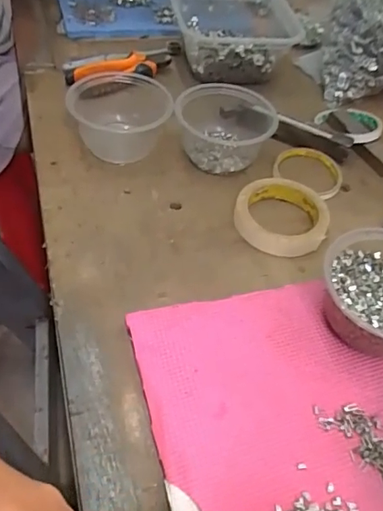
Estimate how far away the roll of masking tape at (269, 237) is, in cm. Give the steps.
Edges: (233, 216), (330, 216)
Real size ≈ 10.4 cm
Size in pixels = 330 − 233 = 97 px
Focal length ≈ 490 px
Depth = focal length × real size / size in pixels = 490 × 10.4 / 97 = 52.5 cm
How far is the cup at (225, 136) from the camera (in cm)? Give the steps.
Edges: (177, 120), (278, 120)
Real size ≈ 12.0 cm
Size in pixels = 278 − 177 = 101 px
Depth = focal length × real size / size in pixels = 490 × 12.0 / 101 = 58.2 cm
